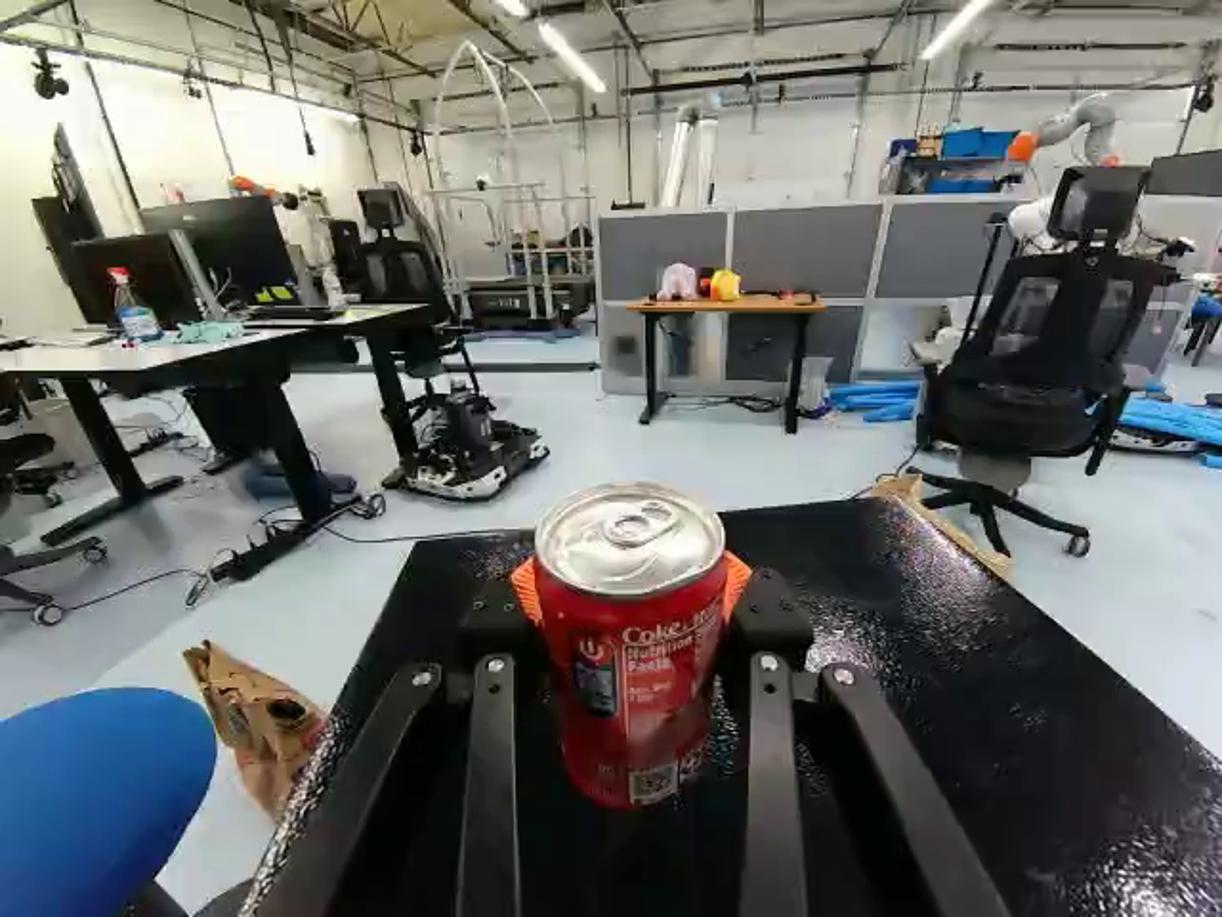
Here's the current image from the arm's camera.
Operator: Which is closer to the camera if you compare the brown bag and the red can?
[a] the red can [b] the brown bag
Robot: [a]
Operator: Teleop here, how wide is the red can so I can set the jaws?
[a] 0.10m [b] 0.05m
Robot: [b]
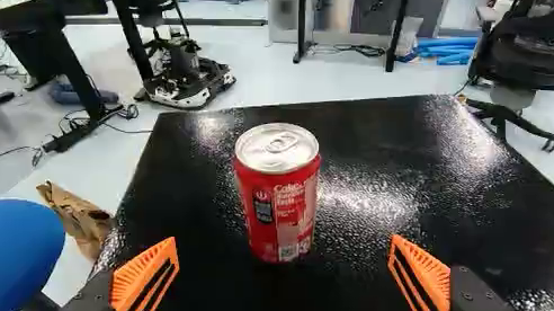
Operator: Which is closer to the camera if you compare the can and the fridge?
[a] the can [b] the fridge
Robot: [a]
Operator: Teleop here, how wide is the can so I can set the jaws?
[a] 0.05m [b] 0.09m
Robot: [a]
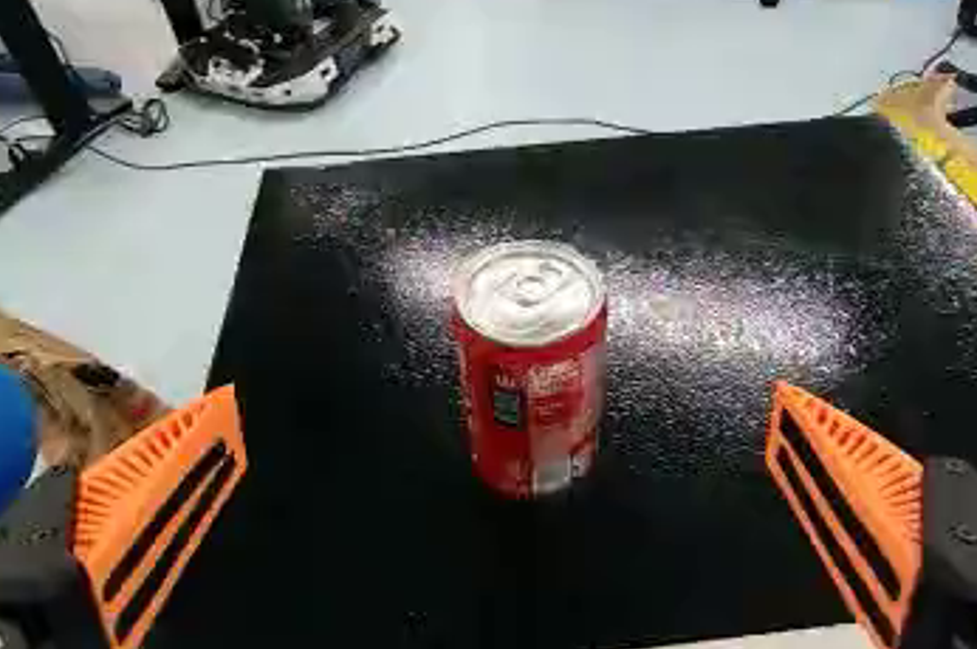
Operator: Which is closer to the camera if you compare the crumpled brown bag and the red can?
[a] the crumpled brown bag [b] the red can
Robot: [b]
